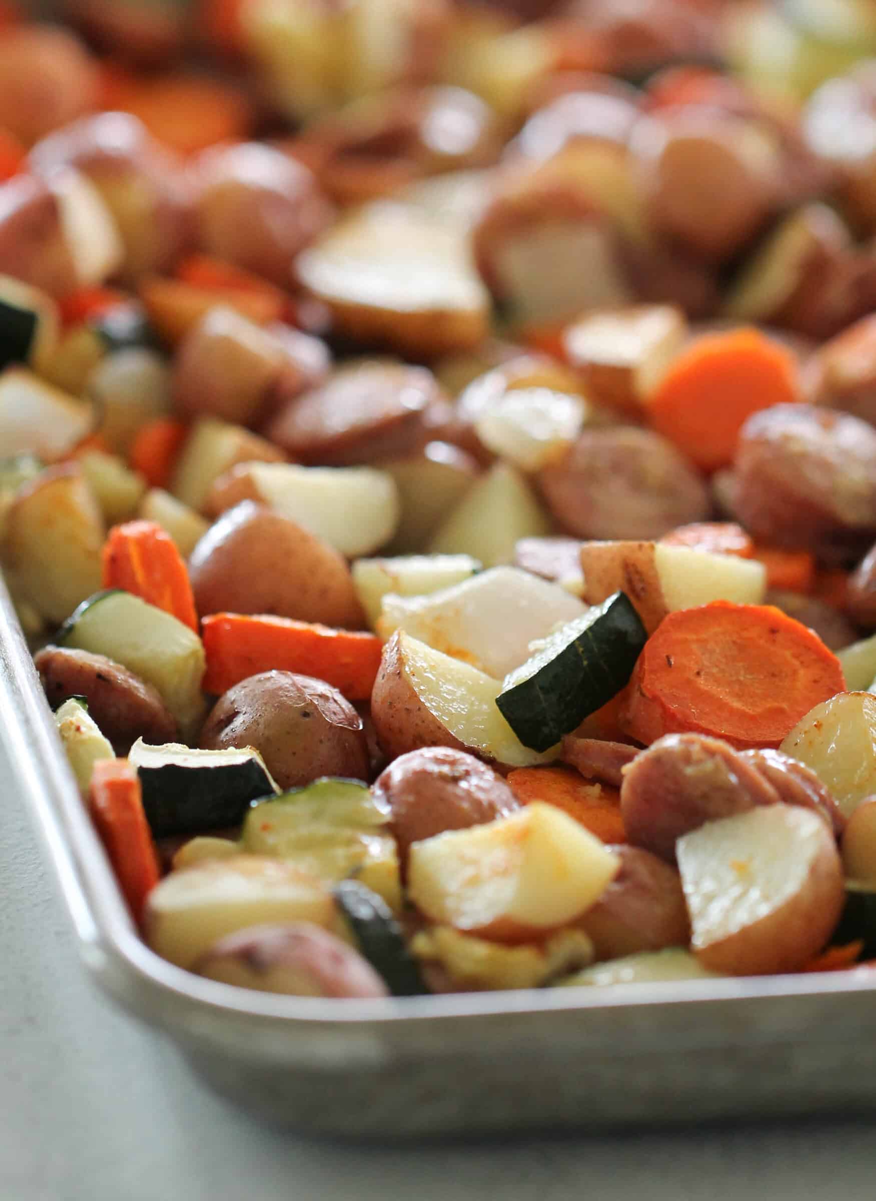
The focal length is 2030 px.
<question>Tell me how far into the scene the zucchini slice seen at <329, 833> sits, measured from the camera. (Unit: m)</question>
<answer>About 0.300 m from the camera.</answer>
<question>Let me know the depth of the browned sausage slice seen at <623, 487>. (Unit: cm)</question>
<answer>It's roughly 40.7 cm from the lens.</answer>
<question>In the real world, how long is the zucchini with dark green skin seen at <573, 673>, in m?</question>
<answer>0.028 m.</answer>
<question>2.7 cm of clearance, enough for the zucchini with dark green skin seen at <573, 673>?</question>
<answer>Yes.</answer>
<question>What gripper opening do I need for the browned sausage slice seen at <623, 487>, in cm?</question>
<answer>Somewhere near 2.2 cm.</answer>
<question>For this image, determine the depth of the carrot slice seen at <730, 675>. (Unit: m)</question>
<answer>Around 0.337 m.</answer>
